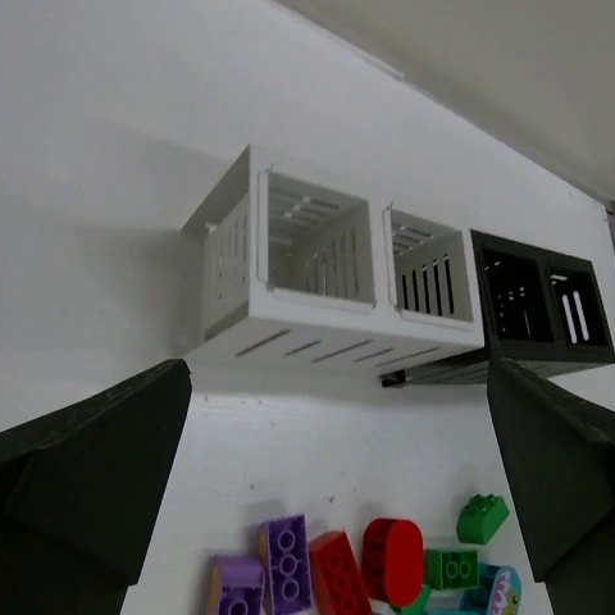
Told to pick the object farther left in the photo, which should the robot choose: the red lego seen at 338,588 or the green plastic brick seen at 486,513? the red lego
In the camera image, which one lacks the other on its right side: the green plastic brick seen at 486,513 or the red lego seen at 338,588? the green plastic brick
